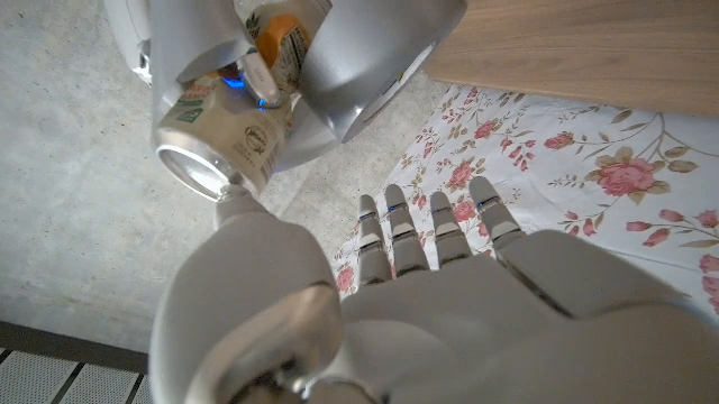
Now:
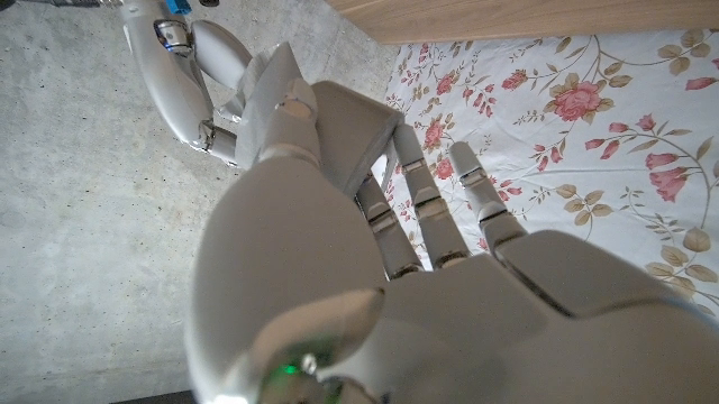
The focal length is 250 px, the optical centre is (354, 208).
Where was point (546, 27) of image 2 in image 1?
[608, 93]
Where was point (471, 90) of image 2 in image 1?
[510, 141]
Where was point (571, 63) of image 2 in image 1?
[626, 136]
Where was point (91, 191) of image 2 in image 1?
[126, 126]
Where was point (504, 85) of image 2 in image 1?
[547, 144]
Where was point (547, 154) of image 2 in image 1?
[579, 224]
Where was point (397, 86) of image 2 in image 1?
[436, 122]
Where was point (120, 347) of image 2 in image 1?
[99, 283]
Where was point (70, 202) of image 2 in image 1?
[104, 129]
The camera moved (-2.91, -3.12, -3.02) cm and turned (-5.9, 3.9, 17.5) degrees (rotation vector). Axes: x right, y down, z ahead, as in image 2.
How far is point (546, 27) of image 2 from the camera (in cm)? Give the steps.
Match in image 1: (608, 93)
Lens distortion: small, but non-square pixels can throw off triangulation
Estimated depth: about 41.0 cm
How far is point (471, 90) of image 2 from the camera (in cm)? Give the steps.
Match in image 1: (510, 141)
Lens distortion: small, but non-square pixels can throw off triangulation
Estimated depth: about 56.3 cm
